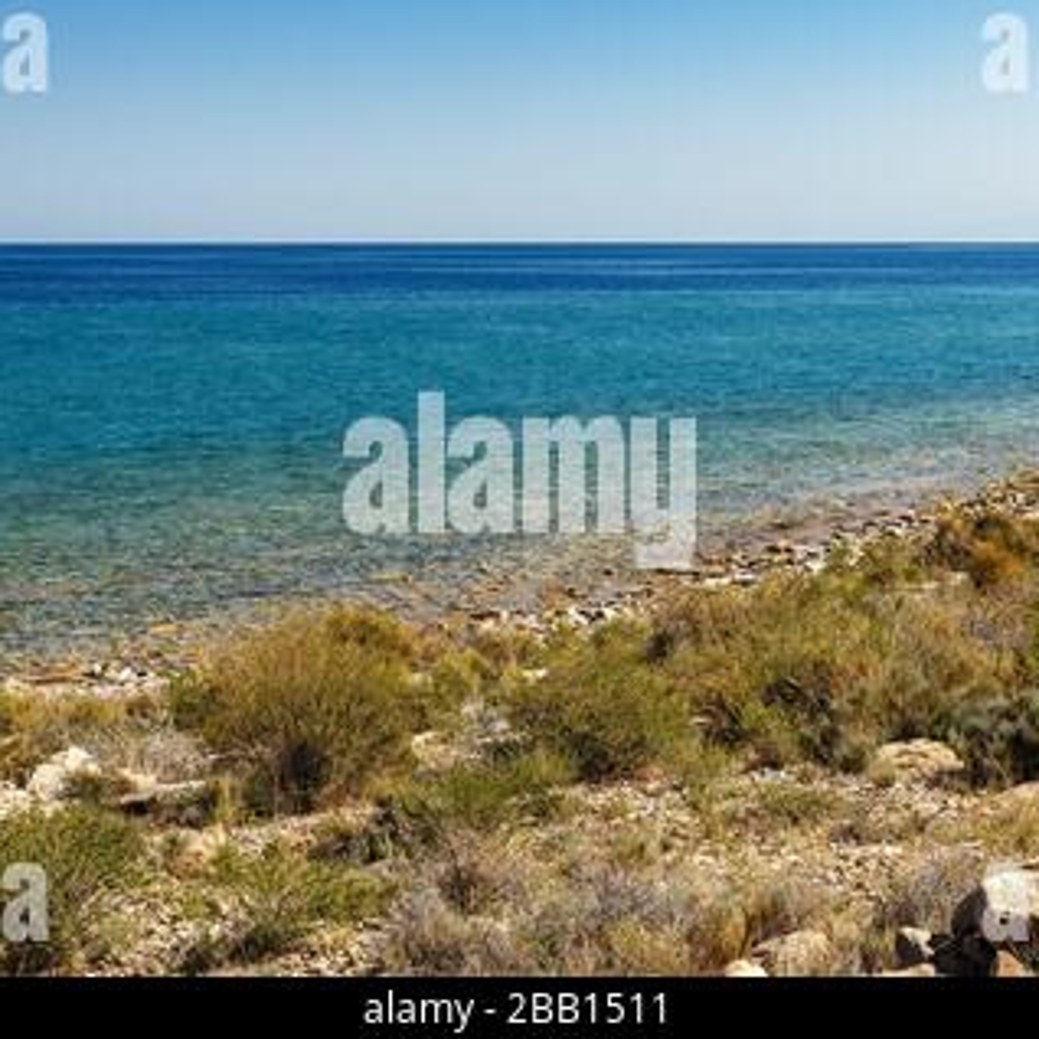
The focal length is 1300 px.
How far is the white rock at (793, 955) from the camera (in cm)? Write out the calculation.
Endpoints: (752, 958), (834, 949)
Actual span: about 33.9 cm
Span in pixels = sqrt((834 - 752)^2 + (958 - 949)^2) = 82 px
Distance = focal length * actual span / span in pixels = 1300 * 33.9 / 82 = 537.4 cm
